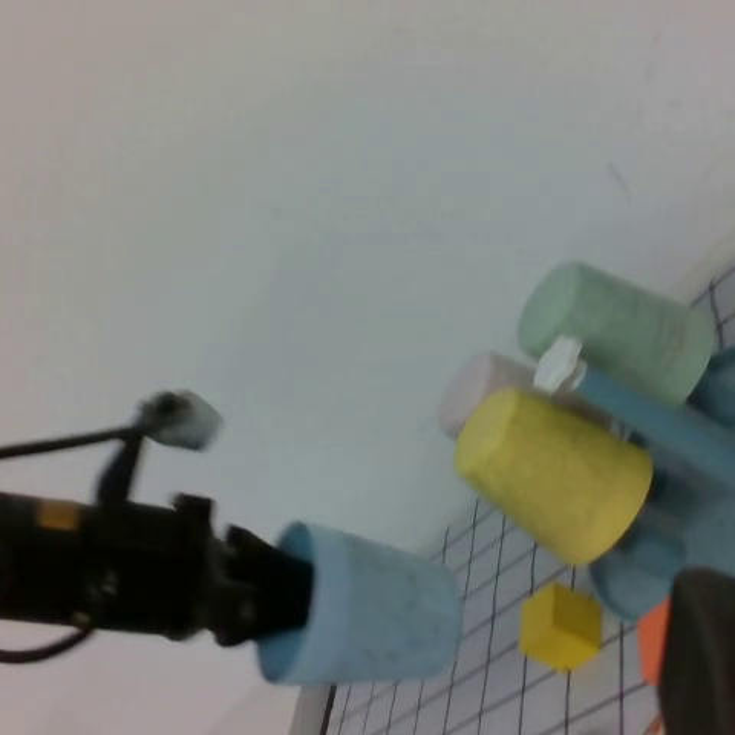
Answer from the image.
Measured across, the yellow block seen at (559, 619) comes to 0.046 metres.
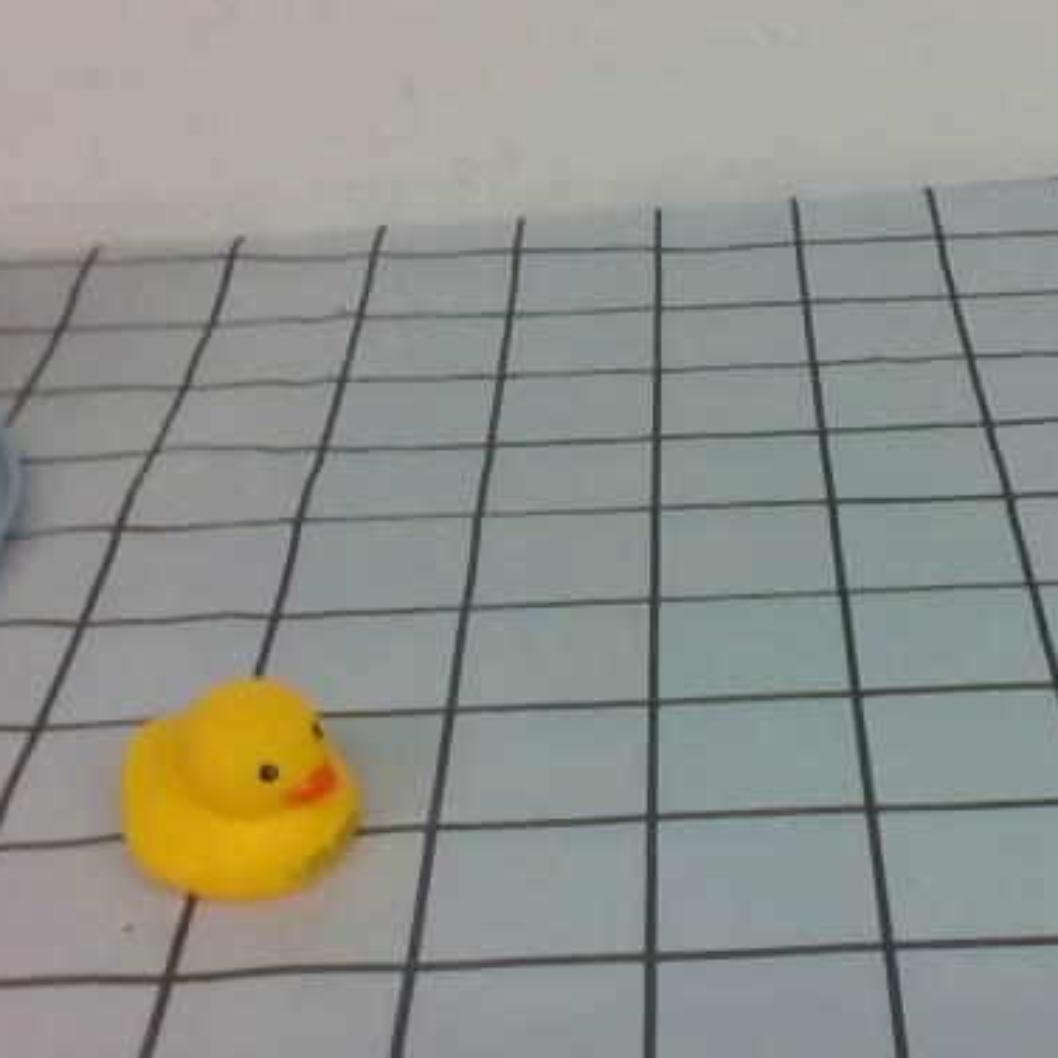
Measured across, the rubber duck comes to 0.044 metres.
